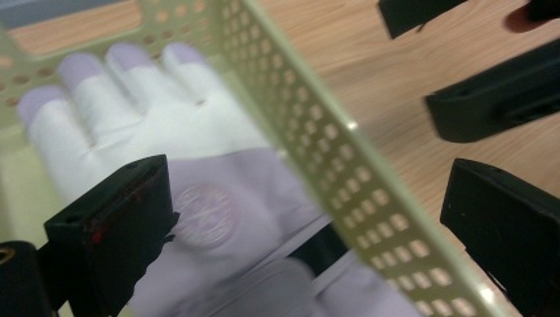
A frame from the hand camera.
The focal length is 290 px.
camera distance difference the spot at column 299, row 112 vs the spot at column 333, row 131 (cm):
2.6
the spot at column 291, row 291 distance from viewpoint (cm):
12.7
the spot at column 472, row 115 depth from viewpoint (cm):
9.0
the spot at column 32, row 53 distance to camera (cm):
25.0
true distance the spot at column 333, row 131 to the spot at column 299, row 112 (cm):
3.5
